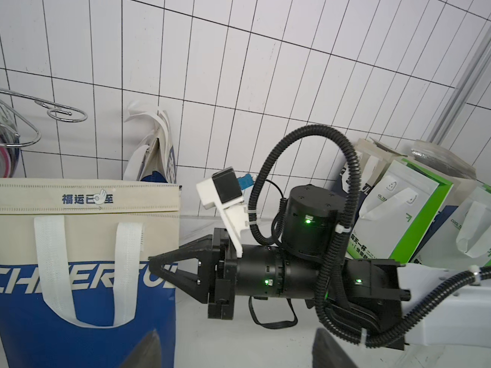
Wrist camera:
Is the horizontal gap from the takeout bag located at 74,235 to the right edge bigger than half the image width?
yes

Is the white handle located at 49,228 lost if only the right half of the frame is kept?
yes

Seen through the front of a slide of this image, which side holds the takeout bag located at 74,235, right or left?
left

